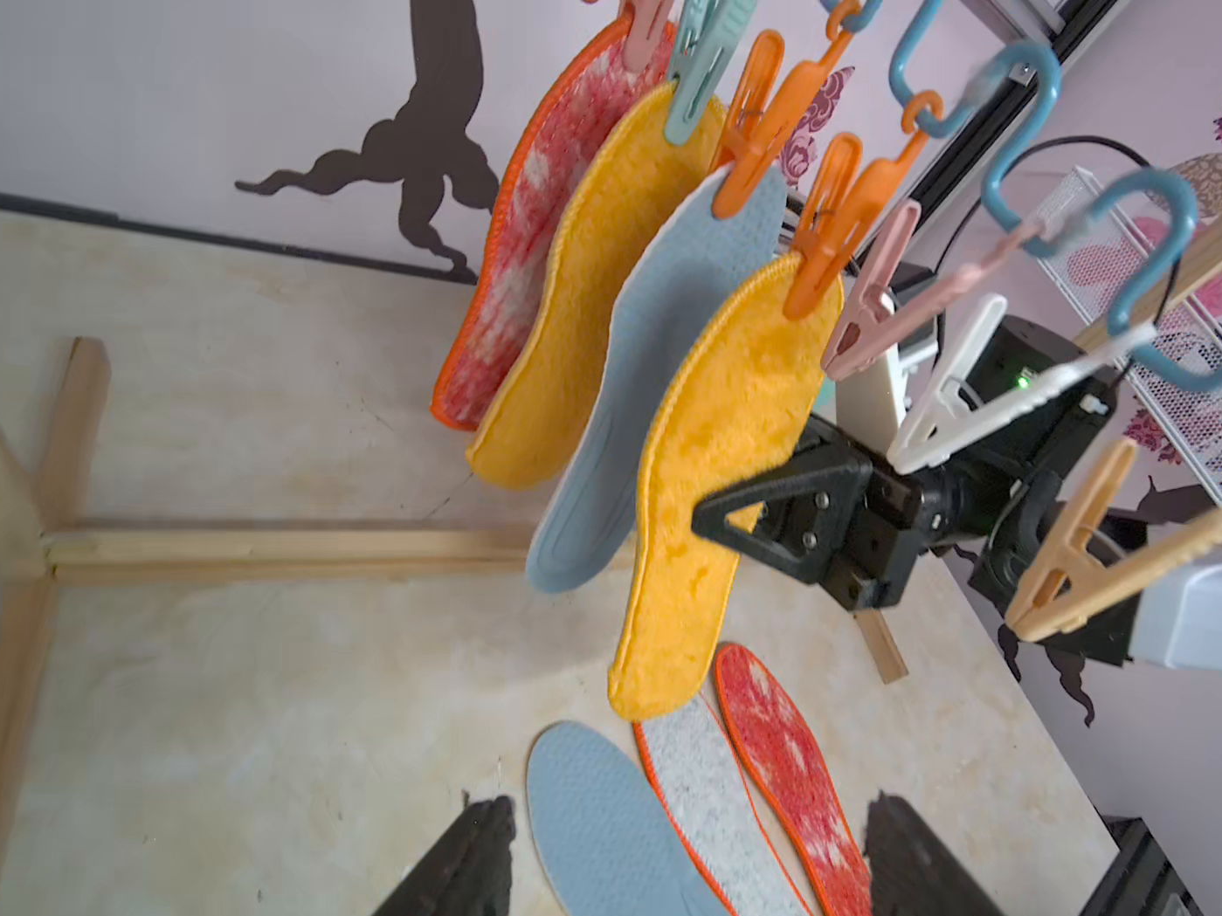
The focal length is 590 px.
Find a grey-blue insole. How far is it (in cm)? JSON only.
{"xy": [630, 885], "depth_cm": 35.4}
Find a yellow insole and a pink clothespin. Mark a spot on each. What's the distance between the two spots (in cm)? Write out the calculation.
Yellow insole: at (641, 176), depth ≈ 24.8 cm
Pink clothespin: at (868, 329), depth ≈ 23.1 cm
Offset in the image plane ≈ 11.2 cm
Depth offset = 24.8 - 23.1 = 1.7 cm
Distance = sqrt(offset in the image plane^2 + depth offset^2) = sqrt(11.2^2 + 1.7^2) = 11.3 cm
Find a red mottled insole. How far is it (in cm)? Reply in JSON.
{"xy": [775, 744], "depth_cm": 47.0}
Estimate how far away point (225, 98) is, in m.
0.41
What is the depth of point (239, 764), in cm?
29.2
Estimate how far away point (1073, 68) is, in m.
0.69
